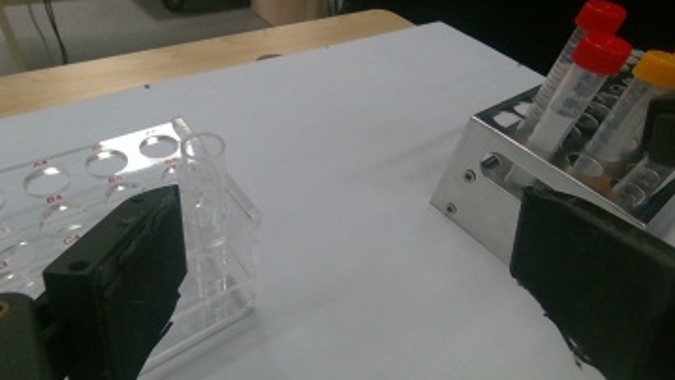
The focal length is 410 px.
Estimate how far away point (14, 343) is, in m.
0.053
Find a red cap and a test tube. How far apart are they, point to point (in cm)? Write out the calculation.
Red cap: pixel (600, 53), depth: about 18.1 cm
Test tube: pixel (600, 17), depth: about 21.5 cm
Gap across the image: about 4.0 cm
Depth gap = 21.5 - 18.1 = 3.4 cm
Straight-line distance = sqrt(gap across the image^2 + depth gap^2) = sqrt(4.0^2 + 3.4^2) = 5.2 cm
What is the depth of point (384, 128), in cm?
35.0
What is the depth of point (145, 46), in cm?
182.4
